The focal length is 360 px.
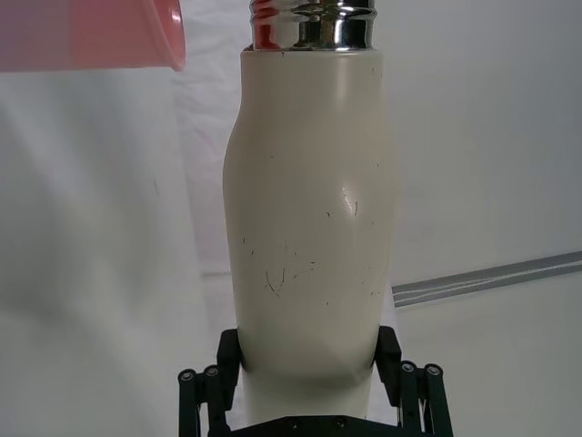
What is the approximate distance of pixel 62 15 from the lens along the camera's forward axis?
8.9cm

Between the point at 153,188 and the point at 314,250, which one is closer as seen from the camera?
the point at 314,250

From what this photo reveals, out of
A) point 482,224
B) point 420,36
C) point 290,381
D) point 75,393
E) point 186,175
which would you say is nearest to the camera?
point 290,381

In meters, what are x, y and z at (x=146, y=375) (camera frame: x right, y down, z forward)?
(-0.108, 0.111, 0.262)

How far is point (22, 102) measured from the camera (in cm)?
17.0

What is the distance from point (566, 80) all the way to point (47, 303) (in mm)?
987

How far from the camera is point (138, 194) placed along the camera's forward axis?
1.044ft

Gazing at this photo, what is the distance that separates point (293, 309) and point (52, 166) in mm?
151

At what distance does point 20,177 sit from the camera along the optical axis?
15.8 cm

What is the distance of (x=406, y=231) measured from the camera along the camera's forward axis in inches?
30.92

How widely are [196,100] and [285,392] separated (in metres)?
0.559

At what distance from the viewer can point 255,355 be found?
147mm

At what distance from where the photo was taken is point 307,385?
0.146 m

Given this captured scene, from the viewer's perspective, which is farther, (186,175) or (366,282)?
(186,175)

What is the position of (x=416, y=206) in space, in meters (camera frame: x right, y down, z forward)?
(0.268, -0.039, 0.776)

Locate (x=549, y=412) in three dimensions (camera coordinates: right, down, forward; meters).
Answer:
(0.589, 0.434, 0.817)

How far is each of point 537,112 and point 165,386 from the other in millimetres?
877

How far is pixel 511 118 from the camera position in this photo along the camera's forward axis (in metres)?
0.764

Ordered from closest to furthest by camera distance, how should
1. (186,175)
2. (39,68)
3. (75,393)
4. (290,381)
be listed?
1. (39,68)
2. (290,381)
3. (75,393)
4. (186,175)

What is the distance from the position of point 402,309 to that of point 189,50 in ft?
2.248

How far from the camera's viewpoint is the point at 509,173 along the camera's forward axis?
78.6cm

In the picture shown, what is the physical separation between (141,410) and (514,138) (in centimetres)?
84.9

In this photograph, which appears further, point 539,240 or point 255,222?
point 539,240
